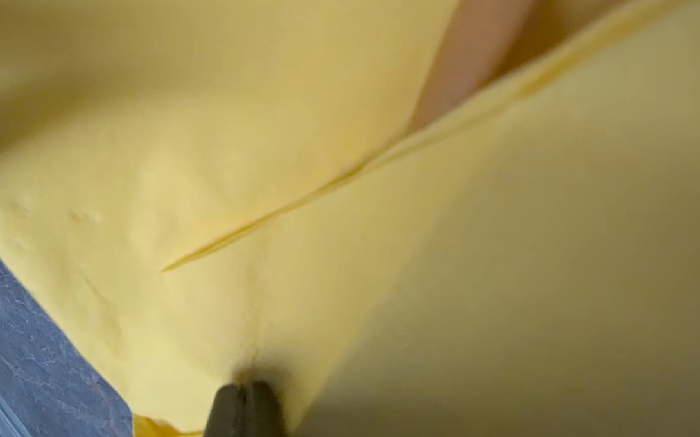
What's the distance to the surface at column 183, row 384 from the camera position?
=> Measured from the camera, the surface at column 183, row 384 is 105 mm away.
Find out if the surface at column 191, row 148 is farther than 36 mm from the camera
=> yep
distance camera the surface at column 258, row 226
=> The camera depth at the surface at column 258, row 226 is 77 mm.
Depth estimate for the surface at column 306, row 233, please.
=> The photo places the surface at column 306, row 233 at a depth of 74 mm.
I want to know how far the surface at column 252, row 72 is from the camera.
=> The estimated depth of the surface at column 252, row 72 from the camera is 61 mm.
Between the surface at column 183, row 384 and the surface at column 178, row 52, what's the distance?
=> The surface at column 183, row 384 and the surface at column 178, row 52 are 78 mm apart.
